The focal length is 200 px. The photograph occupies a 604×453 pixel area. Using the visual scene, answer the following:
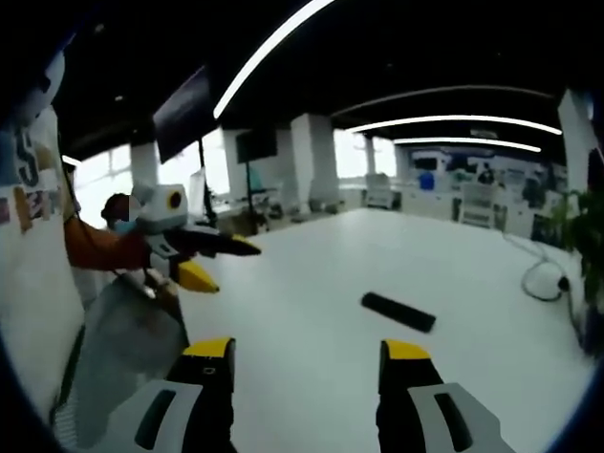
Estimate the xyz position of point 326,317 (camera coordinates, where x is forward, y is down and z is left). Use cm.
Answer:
(33.2, 16.2, -4.3)

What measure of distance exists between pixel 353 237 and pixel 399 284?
0.373 metres

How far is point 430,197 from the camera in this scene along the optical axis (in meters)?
2.372

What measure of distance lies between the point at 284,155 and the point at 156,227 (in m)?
4.370

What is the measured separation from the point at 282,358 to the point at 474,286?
1.459ft

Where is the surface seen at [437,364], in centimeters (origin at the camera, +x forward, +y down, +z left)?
(18.3, 18.6, -18.8)

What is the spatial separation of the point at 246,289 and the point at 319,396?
0.324 meters

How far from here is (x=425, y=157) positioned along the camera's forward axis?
391.2cm

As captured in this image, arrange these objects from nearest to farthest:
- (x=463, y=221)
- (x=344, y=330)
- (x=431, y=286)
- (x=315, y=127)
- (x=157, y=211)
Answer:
(x=157, y=211), (x=344, y=330), (x=431, y=286), (x=463, y=221), (x=315, y=127)

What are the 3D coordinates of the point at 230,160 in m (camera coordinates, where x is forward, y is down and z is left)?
(3.741, -1.352, 1.422)

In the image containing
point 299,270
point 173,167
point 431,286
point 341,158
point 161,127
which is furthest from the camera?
point 341,158

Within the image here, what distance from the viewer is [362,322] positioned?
307 mm

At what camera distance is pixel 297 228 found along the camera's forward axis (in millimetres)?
973

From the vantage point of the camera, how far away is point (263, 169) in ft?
13.175

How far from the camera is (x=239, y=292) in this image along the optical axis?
44.3 cm

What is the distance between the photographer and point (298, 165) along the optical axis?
4.354 m

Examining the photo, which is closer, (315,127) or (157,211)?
(157,211)

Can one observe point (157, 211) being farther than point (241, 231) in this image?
No

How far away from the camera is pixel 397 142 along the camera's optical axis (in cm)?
443.0

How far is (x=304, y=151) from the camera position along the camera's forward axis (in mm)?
4140

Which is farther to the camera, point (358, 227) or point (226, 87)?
point (226, 87)

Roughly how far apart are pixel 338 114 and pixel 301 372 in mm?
5049

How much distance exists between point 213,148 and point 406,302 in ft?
13.343
